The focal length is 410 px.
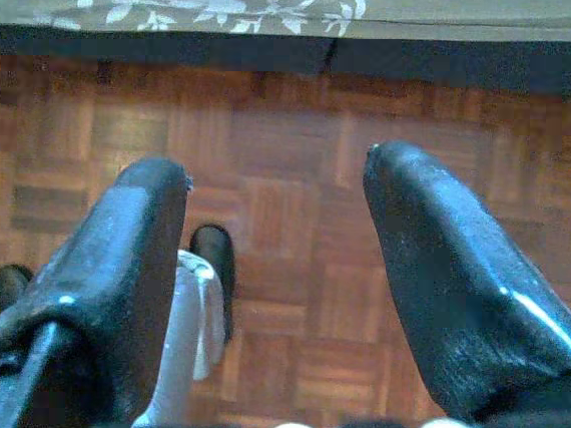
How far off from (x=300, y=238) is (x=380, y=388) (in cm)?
30.3

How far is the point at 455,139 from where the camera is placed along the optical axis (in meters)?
0.686

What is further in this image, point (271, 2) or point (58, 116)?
point (58, 116)

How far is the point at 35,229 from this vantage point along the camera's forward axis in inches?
26.20

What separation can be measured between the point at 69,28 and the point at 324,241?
474 mm

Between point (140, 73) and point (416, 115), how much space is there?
476 mm

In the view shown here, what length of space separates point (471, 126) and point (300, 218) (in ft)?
1.101

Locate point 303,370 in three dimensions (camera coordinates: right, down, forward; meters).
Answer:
(0.031, 0.276, 0.698)

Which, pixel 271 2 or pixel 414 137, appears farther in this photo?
pixel 414 137

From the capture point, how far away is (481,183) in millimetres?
693

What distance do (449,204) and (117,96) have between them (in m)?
0.699

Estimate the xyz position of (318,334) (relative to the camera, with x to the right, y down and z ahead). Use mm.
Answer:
(57, 211, 695)

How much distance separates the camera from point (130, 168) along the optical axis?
0.081m

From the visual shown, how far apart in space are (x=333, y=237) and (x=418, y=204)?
617mm

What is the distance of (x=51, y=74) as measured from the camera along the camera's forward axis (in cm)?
65.5

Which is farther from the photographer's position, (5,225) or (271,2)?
(5,225)

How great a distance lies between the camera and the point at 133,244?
0.061 meters

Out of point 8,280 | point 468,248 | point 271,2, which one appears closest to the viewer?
point 468,248

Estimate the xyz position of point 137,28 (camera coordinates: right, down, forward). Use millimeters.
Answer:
(-164, -206, 429)

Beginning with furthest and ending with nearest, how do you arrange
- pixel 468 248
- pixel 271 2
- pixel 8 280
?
pixel 8 280, pixel 271 2, pixel 468 248

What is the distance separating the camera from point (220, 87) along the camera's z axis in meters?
0.666

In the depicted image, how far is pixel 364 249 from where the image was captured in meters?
0.686

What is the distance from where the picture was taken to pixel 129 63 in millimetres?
658
